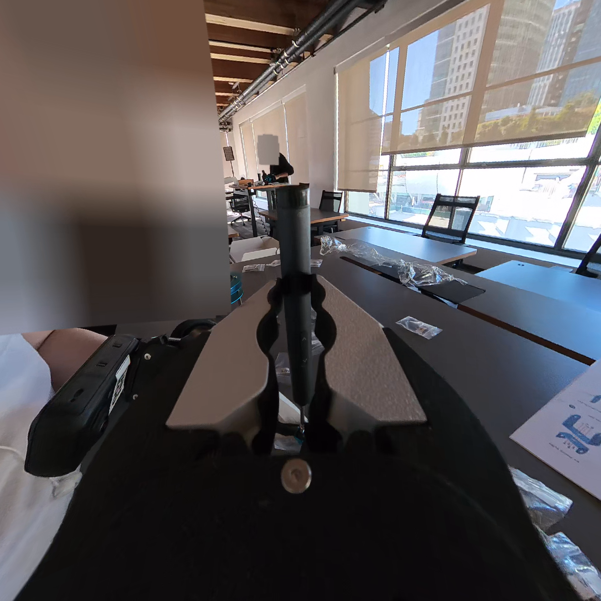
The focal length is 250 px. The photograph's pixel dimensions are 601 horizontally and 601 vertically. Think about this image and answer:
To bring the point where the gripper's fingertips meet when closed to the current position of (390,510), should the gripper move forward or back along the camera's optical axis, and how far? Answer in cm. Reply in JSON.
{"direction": "back", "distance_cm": 10.8}

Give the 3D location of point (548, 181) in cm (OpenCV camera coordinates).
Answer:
(255.9, -122.7, 260.4)

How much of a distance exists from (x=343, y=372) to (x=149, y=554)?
2.20 inches

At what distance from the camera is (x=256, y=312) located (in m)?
0.10

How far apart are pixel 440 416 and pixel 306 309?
0.09 metres

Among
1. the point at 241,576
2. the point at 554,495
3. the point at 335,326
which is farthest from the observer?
the point at 554,495

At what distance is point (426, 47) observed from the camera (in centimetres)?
320.7

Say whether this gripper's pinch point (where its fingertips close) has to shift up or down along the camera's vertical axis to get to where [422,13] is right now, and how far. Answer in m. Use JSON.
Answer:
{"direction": "up", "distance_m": 3.307}

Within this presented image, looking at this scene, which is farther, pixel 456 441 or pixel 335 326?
pixel 335 326

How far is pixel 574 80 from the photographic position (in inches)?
88.54

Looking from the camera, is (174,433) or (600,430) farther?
(600,430)

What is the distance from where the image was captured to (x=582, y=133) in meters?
2.18

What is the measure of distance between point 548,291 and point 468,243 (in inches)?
88.21

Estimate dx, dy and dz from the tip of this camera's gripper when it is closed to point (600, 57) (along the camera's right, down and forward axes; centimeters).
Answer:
(249.8, -201.4, 194.7)

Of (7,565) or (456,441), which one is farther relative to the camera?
(7,565)

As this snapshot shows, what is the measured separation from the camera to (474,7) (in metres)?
2.68

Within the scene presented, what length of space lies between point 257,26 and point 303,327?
5.49 m

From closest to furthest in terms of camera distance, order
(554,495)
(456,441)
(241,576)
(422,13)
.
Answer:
(241,576) < (456,441) < (554,495) < (422,13)

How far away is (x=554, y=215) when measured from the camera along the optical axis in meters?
2.63

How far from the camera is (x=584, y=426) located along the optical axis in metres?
0.26

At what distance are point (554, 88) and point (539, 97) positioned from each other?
0.11 metres

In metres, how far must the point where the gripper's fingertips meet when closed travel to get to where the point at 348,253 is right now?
0.68

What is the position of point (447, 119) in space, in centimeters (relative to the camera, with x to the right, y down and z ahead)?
(188.1, -232.1, 322.7)

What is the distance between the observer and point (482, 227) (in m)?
3.24

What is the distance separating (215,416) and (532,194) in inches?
152.24

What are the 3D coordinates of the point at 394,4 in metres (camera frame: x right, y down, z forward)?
(1.174, -3.711, 3.158)

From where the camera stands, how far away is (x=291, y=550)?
0.135 feet
